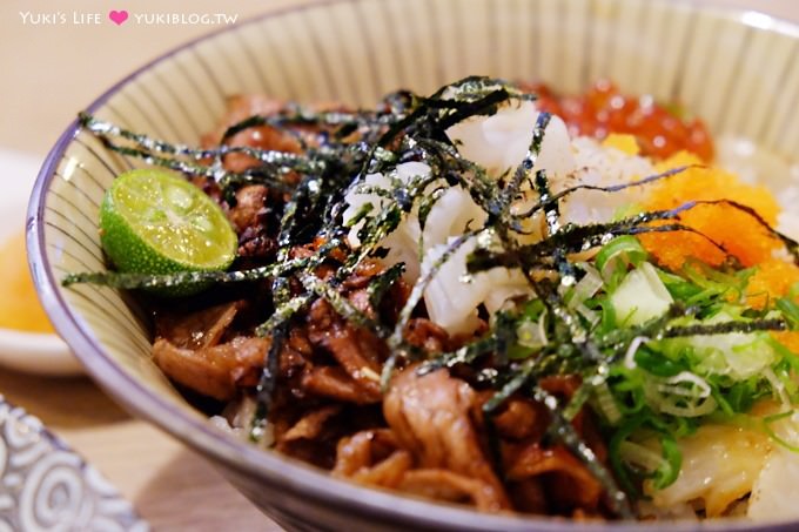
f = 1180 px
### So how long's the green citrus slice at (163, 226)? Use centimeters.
3.3 centimeters.

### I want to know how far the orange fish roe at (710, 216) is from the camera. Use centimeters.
28.4 centimeters.

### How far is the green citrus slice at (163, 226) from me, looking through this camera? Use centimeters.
26.9 centimeters.

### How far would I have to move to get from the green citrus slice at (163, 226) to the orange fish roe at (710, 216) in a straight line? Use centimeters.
13.0 centimeters.

